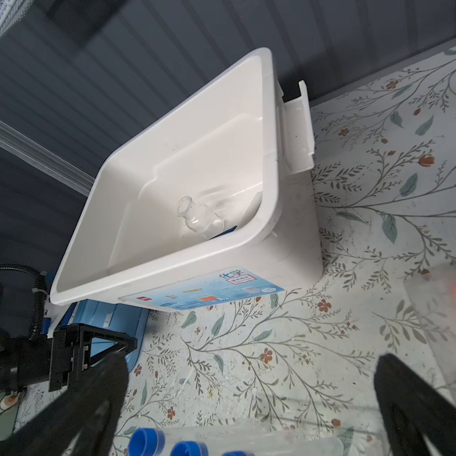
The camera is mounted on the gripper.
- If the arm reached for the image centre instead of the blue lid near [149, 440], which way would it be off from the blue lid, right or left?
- Right
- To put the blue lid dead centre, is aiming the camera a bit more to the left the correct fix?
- Yes
